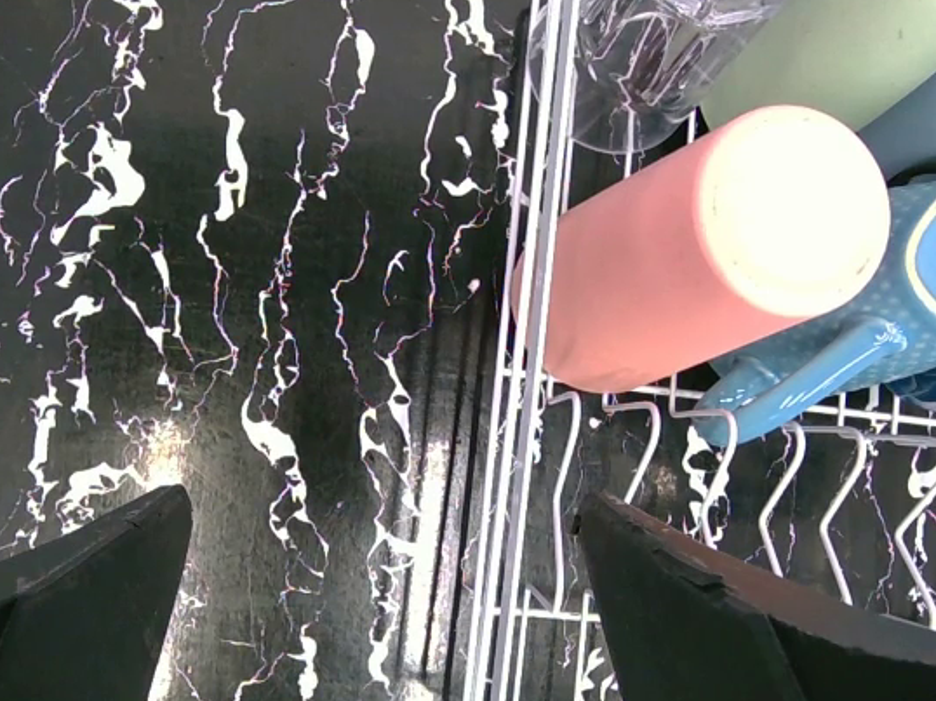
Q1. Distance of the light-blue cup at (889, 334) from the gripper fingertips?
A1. 0.194 metres

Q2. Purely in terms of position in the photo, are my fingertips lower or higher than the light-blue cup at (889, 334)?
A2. lower

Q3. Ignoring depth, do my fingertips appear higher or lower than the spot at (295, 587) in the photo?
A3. higher

